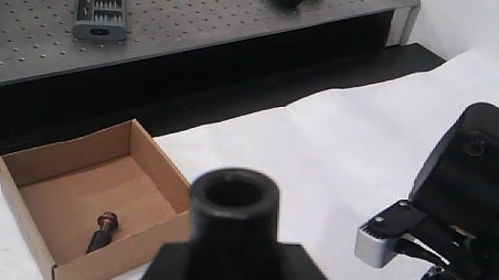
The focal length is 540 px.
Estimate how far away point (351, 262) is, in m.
0.541
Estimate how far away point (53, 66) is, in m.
0.647
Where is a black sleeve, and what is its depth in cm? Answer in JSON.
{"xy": [235, 215], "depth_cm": 10.0}
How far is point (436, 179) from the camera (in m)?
0.311
